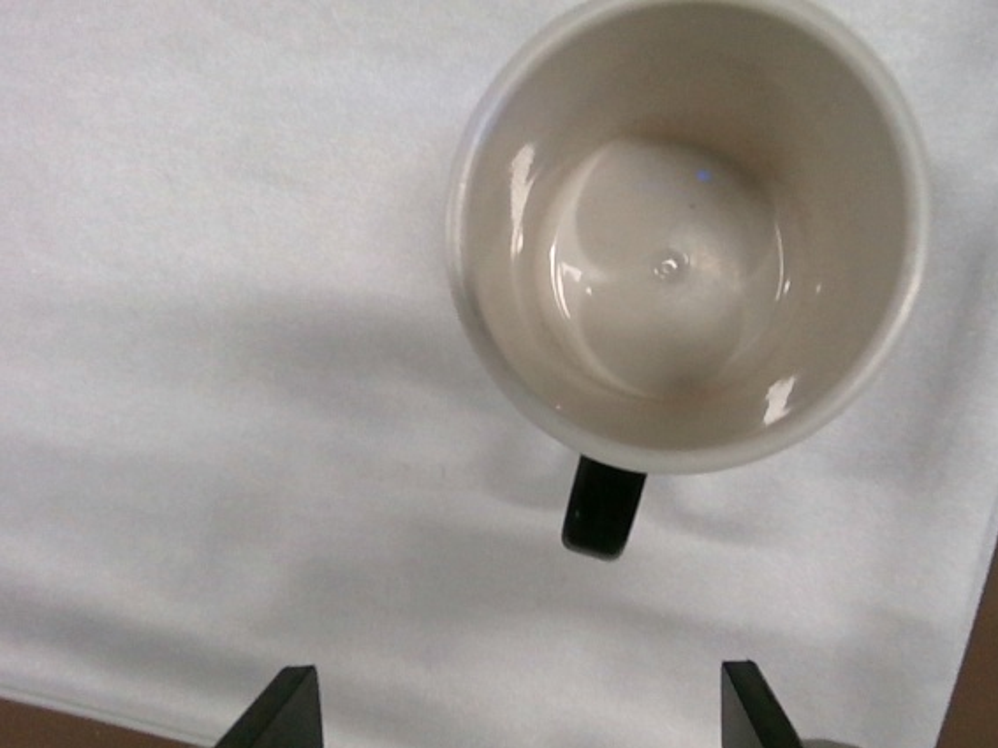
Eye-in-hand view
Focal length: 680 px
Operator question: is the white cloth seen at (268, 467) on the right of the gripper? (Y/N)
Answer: N
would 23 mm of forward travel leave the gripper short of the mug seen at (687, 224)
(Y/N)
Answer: Y
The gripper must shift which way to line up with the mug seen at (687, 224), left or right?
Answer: right
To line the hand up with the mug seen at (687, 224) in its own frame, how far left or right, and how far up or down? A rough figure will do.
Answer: 5 cm to the right, 11 cm up
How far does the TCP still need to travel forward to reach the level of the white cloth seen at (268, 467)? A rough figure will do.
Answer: around 7 cm
